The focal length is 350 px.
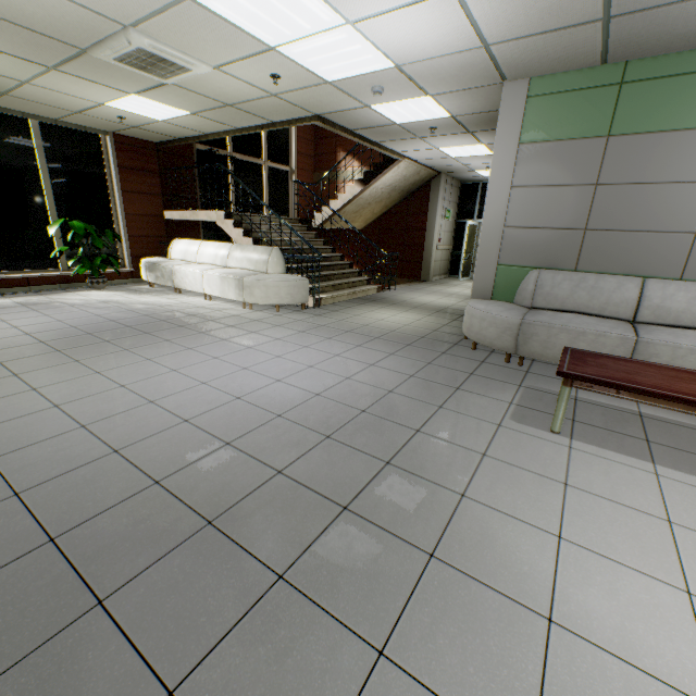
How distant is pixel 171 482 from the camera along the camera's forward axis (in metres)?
2.05

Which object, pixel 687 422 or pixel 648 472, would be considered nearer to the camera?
pixel 648 472

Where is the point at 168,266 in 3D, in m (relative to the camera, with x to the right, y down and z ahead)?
(-3.89, -1.75, 7.52)

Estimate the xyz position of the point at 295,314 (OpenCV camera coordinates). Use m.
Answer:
(-0.94, -0.59, 6.22)

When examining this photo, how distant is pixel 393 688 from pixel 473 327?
398cm

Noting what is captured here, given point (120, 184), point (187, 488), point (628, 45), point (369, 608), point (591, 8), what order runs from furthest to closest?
point (120, 184)
point (628, 45)
point (591, 8)
point (187, 488)
point (369, 608)

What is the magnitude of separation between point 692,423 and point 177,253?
363 inches

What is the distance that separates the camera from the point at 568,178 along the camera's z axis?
4.20m

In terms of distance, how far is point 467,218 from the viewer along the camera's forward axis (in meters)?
12.4

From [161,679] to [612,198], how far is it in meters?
5.45

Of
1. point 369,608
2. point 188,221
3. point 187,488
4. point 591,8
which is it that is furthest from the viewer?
point 188,221

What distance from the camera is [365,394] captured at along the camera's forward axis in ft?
10.8

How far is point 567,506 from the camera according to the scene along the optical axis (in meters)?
2.01

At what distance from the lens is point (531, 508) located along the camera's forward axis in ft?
6.51

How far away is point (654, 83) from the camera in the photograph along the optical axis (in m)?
3.62

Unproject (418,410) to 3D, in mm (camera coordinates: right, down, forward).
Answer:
(611, 545, 3031)

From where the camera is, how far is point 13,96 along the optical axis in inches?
224

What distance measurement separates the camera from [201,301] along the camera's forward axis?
272 inches

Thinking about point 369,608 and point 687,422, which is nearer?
point 369,608

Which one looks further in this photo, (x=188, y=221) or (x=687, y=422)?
(x=188, y=221)

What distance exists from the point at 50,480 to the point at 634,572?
311 cm

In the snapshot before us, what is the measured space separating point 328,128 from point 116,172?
16.9 feet

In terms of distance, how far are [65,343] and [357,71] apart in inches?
191
